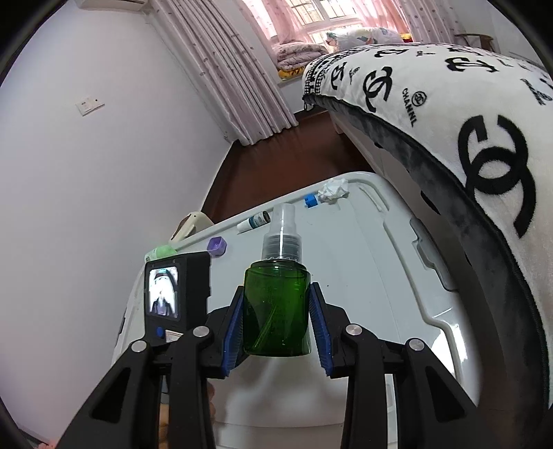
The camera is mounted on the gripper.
<question>If someone viewed this photo upside down, would the blue cap at pixel column 310, row 200 look lower than the green bottle at pixel column 277, row 281 to them?</question>
<answer>yes</answer>
<question>Viewing this photo on a small screen that starts at the top and scrolls down, which of the green bottle at pixel column 277, row 281 or the tissue comes into view first?</question>
<answer>the tissue</answer>
